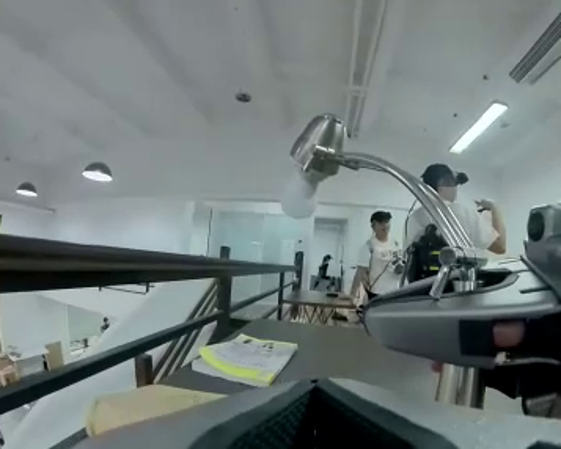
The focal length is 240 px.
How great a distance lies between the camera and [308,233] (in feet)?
17.646

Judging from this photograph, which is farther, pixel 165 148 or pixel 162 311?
pixel 165 148

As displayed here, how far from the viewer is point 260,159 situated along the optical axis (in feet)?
14.885

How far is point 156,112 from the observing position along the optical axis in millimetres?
4091

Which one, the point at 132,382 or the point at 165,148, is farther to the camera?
the point at 165,148

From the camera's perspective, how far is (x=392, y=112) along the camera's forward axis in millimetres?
3398

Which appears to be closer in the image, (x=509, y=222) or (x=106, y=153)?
(x=509, y=222)

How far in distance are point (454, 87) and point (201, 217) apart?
555.3cm

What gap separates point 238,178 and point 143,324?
312.3 cm

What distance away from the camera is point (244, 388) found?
1.334ft

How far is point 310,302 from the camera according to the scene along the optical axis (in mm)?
1893

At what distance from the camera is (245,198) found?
453.2 cm

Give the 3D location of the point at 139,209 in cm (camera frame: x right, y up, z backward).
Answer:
(-314.5, 40.4, -502.1)

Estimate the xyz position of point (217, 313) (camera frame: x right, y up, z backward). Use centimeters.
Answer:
(-27.1, -36.7, -94.3)

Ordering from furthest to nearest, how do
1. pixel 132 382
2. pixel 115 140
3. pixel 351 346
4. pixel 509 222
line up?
pixel 115 140 → pixel 509 222 → pixel 132 382 → pixel 351 346

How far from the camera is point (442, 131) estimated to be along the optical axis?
340.5cm

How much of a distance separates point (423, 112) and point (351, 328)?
3603 millimetres

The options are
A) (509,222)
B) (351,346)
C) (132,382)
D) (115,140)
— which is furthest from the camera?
(115,140)

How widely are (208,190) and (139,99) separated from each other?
6.767ft

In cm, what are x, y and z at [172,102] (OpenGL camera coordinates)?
(-186.9, 212.7, -385.8)

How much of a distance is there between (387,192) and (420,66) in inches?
82.24

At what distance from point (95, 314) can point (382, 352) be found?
6.324 m

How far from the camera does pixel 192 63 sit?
301.1 centimetres
